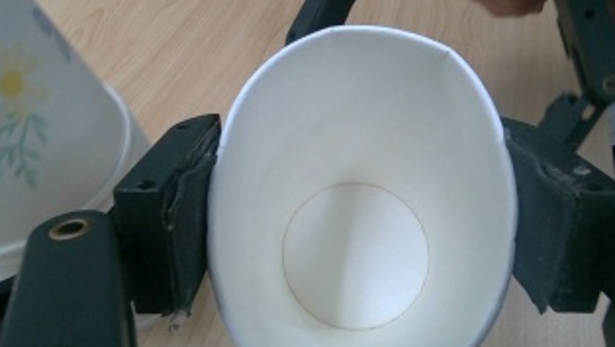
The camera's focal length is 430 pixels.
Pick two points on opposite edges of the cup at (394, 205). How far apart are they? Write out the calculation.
Physical size: about 6.3 cm
Endpoints: (210, 205), (516, 205)
Size in the image = 516 - 210 = 306 px
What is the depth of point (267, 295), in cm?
10.3
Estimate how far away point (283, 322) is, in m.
0.10
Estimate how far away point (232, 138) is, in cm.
9.3
